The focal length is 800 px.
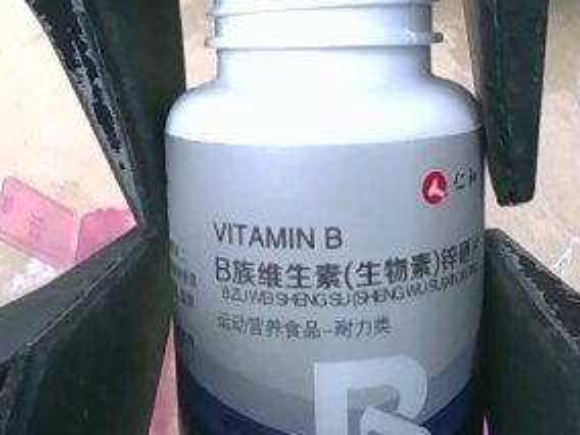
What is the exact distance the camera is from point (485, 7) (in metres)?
0.102

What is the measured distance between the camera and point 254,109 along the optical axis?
111mm

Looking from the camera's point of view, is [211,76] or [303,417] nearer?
[303,417]

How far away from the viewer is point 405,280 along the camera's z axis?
0.111 m

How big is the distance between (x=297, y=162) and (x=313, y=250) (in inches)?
0.47

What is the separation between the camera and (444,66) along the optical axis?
39.3 cm

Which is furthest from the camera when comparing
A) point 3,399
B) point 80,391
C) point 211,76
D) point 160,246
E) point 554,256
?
point 211,76

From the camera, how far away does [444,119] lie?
0.366 feet

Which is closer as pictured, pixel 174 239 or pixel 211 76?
pixel 174 239

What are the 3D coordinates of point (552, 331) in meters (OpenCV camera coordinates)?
(0.031, 0.014, 0.095)

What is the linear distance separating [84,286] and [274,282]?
0.027 m

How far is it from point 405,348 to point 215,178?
35 mm

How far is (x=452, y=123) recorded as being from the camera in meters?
0.112

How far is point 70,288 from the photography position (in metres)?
0.116

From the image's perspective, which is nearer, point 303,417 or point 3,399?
point 3,399

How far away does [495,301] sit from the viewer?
0.124 metres

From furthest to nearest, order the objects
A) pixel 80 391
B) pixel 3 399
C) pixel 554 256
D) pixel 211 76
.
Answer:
1. pixel 211 76
2. pixel 554 256
3. pixel 80 391
4. pixel 3 399

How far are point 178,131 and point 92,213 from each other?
268mm

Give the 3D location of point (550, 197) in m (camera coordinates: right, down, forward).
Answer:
(0.117, -0.009, 0.351)

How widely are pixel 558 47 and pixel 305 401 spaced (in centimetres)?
32.7

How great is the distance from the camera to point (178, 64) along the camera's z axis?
0.455 feet

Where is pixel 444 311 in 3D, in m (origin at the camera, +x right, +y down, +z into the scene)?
(0.022, 0.013, 0.116)

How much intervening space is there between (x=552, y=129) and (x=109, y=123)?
11.56 inches
